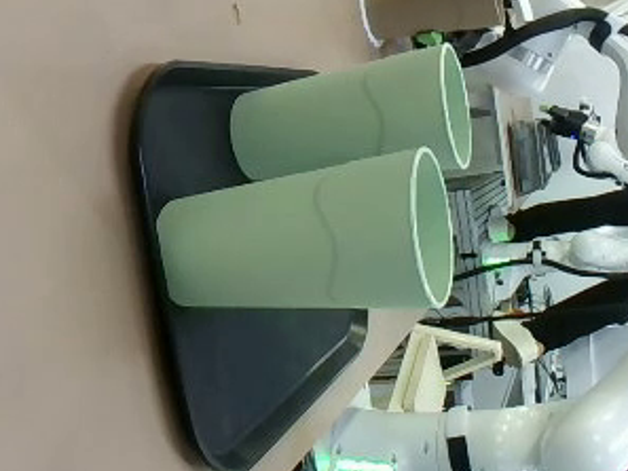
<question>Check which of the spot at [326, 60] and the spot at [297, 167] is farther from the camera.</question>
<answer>spot at [326, 60]</answer>
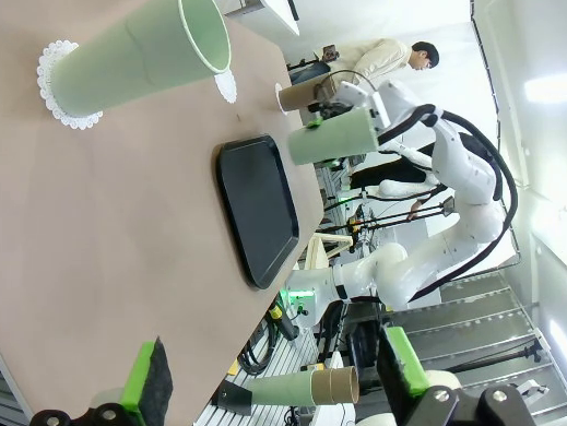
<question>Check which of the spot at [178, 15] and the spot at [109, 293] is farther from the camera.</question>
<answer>spot at [109, 293]</answer>
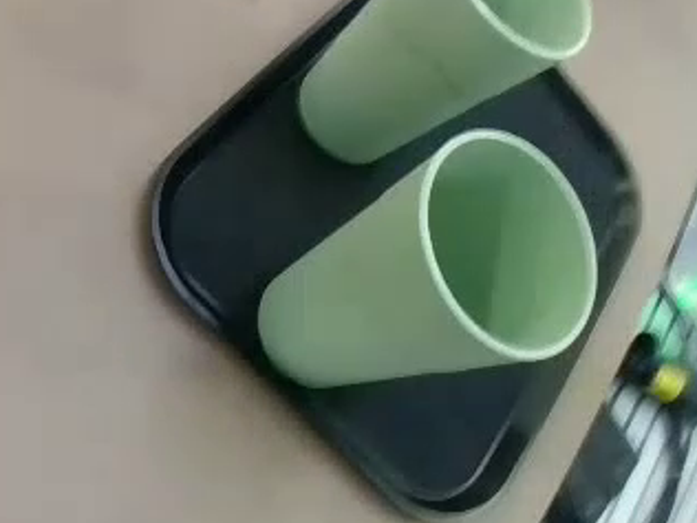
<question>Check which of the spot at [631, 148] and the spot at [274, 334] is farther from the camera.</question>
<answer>spot at [631, 148]</answer>
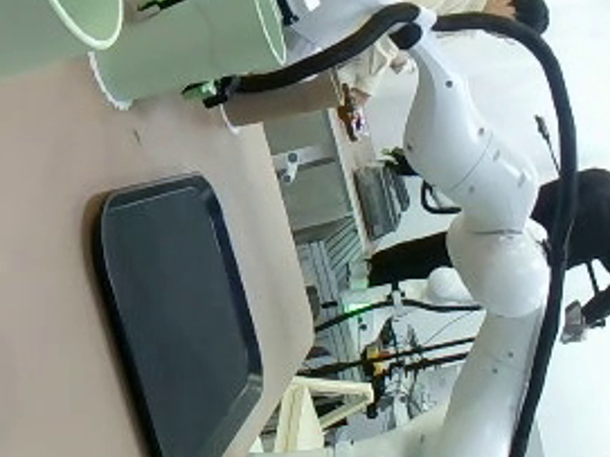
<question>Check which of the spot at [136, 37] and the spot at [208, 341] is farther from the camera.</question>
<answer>spot at [208, 341]</answer>
